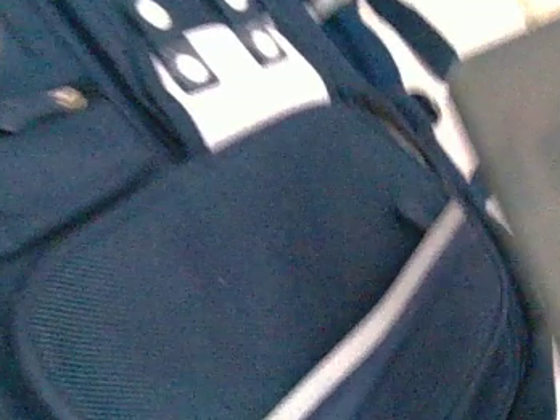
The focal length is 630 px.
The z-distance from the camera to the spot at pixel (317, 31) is 405 millimeters.
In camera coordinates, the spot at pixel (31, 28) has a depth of 284 millimeters.
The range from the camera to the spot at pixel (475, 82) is 204 millimeters.
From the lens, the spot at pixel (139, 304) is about 231 millimeters away.
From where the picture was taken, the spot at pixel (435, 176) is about 363 millimeters away.
